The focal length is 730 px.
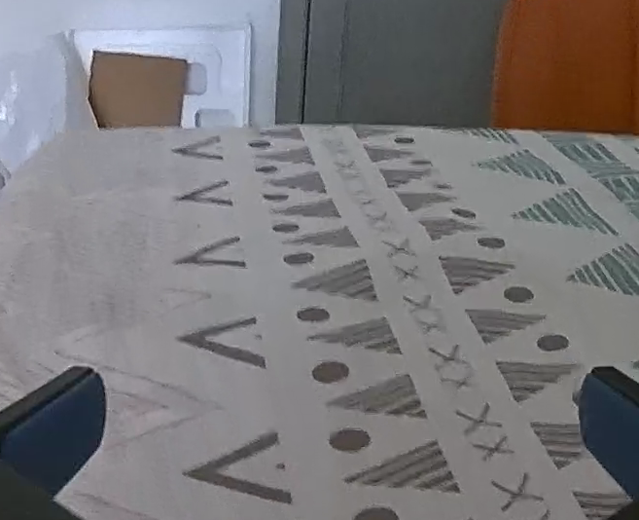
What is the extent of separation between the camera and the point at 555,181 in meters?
0.558

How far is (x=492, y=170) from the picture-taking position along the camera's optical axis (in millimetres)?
573

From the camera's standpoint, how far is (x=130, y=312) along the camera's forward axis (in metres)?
0.387

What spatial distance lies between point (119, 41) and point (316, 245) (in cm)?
144.1

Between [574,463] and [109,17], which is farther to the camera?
[109,17]

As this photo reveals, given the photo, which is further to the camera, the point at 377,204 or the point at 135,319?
the point at 377,204

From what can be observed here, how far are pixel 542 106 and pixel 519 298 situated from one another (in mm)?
488

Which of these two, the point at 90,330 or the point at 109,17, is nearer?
the point at 90,330

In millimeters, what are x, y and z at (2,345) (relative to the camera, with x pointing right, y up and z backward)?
(-165, -46, -353)

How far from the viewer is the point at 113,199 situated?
19.66 inches

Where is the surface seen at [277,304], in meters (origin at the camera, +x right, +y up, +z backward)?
(-0.023, -0.024, -0.400)

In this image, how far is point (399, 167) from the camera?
0.571m

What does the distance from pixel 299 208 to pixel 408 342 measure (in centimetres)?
15.2

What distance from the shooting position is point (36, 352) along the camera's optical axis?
0.351 metres

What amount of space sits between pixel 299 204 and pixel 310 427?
0.704ft

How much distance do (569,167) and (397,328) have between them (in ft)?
0.925

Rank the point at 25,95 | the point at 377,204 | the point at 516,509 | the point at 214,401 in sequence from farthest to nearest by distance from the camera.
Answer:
the point at 25,95 → the point at 377,204 → the point at 214,401 → the point at 516,509

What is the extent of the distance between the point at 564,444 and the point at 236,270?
210mm

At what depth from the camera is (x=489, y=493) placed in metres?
0.292

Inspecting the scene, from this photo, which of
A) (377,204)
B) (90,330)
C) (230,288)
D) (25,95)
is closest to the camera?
(90,330)

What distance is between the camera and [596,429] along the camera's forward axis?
0.123 m

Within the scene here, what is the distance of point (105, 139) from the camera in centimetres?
59.1

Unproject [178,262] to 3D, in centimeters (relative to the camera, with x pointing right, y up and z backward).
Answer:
(-8.5, -0.2, -43.4)
